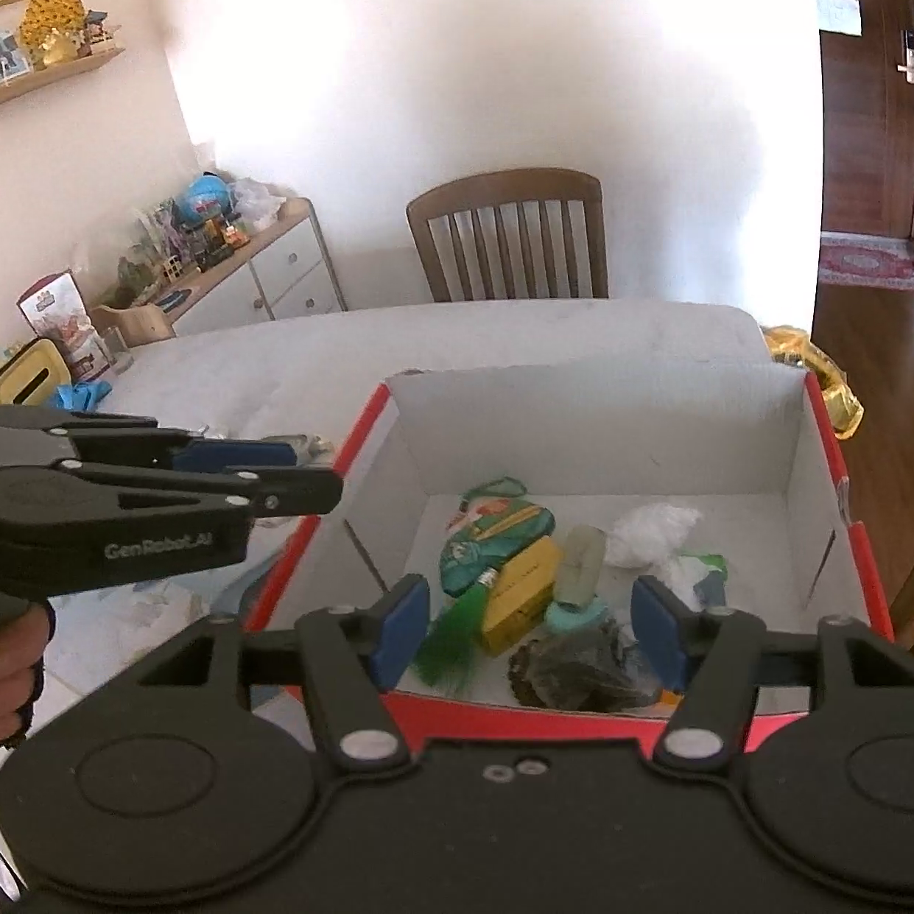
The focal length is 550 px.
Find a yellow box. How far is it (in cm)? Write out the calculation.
Location: (520, 594)
Opposite edges: (487, 653), (552, 538)
Size in pixels = sqrt((552 - 487)**2 + (653 - 538)**2) = 132 px
Physical size ~ 7.7 cm
Distance = focal length * physical size / size in pixels = 550 * 7.7 / 132 = 32.1 cm
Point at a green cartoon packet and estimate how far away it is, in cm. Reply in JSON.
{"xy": [498, 539], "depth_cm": 31.9}
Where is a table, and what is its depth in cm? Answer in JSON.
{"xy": [545, 335], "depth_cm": 56.7}
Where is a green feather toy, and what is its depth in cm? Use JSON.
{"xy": [454, 638], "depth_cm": 28.5}
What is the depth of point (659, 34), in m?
0.854
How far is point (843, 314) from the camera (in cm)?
188.7
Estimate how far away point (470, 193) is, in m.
1.100
